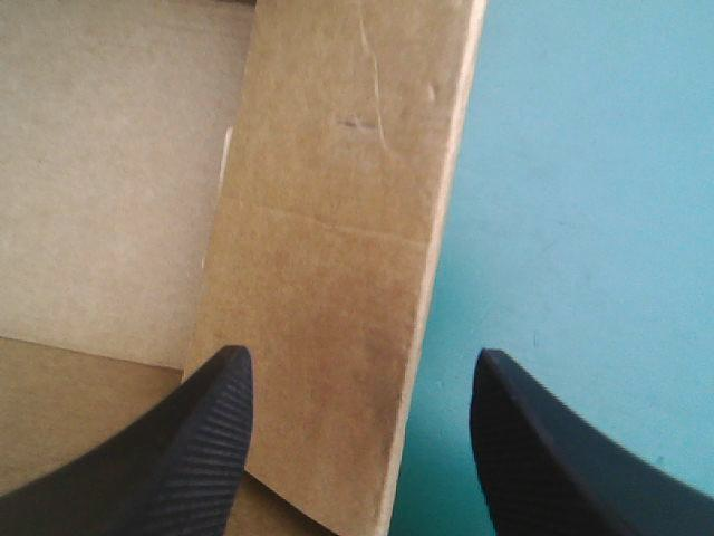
Is the point at (56,176) less than 50 centimeters away from where the picture was taken?
Yes.
Estimate the camera's range to the point at (119,44). Reply in plain English.
Looks like 25.8 centimeters.
Is the point at (602,386) located more distant from the camera compared to the point at (587,471)?
Yes.
Compute the depth of the point at (84,274) in camera coordinates. Reply in plain English.
Roughly 26.3 centimeters from the viewpoint.
closest to cam between the point at (673,481) and the point at (663,194)? Reply in plain English.
The closer one is the point at (673,481).
